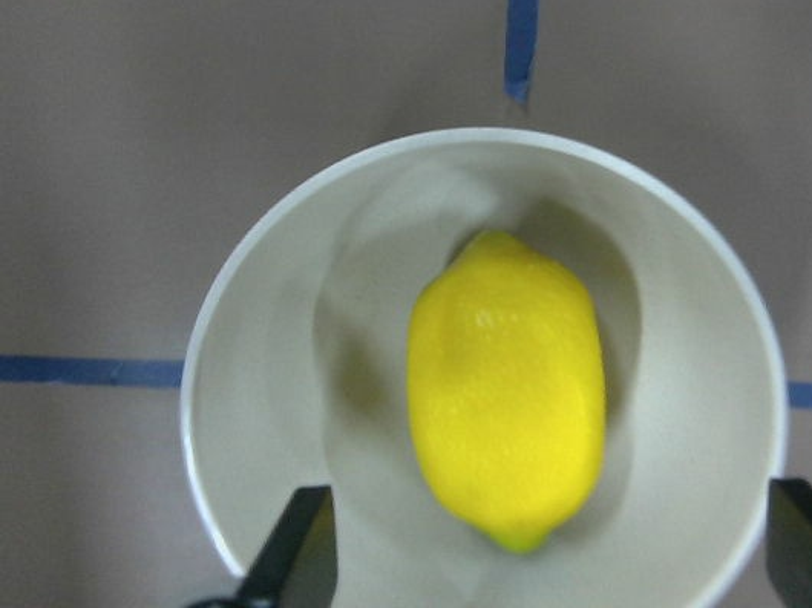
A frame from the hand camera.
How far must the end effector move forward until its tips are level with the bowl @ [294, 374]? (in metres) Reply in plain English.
In the pointing direction, the distance still to close between the jaws and the bowl @ [294, 374] is 0.086 m.
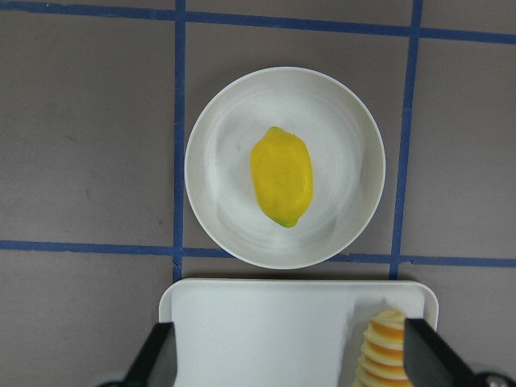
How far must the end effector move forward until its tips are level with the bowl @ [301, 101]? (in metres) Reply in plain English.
In the pointing direction, the distance still to close between the jaws and the bowl @ [301, 101] is 0.234 m.
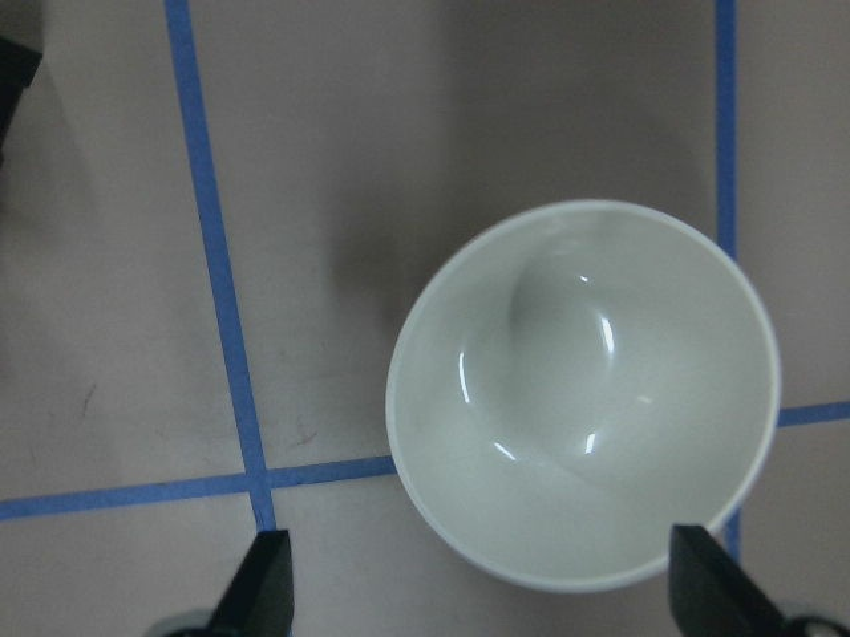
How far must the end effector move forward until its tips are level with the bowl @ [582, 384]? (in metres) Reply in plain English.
In the pointing direction, the distance still to close between the jaws and the bowl @ [582, 384] is 0.145 m.
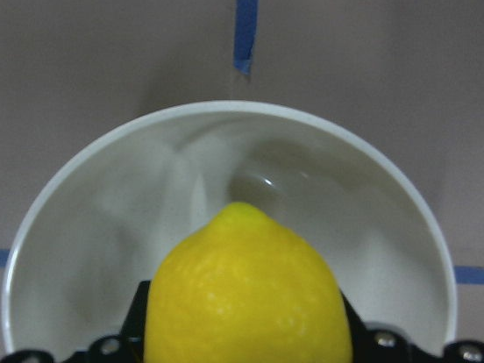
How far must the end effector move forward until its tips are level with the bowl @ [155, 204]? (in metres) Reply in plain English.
In the pointing direction, the distance still to close between the jaws and the bowl @ [155, 204] is 0.035 m.
